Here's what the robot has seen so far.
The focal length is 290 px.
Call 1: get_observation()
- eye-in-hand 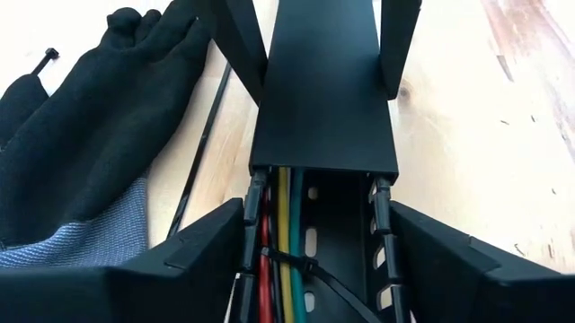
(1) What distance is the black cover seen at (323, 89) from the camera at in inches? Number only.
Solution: 4.6
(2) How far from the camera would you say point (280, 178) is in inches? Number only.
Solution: 4.6
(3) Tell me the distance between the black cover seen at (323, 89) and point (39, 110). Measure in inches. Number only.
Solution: 5.7
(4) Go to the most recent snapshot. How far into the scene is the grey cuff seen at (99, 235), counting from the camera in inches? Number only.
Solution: 5.1
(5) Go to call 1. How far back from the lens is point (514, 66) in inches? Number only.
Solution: 7.3
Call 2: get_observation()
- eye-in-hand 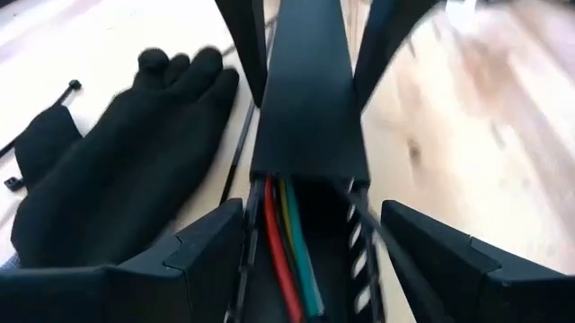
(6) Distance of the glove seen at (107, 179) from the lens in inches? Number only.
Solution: 6.0
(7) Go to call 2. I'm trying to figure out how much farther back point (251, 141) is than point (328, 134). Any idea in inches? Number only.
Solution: 2.5
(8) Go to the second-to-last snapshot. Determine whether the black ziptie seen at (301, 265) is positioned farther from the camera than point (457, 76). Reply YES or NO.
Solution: NO.
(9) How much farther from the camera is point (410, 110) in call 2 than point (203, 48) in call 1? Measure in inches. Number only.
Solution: 1.5
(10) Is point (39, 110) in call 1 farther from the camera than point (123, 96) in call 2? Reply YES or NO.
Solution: NO.
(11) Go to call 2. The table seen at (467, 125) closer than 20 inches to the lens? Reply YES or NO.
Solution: YES.
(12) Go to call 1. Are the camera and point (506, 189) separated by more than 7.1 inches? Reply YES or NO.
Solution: NO.
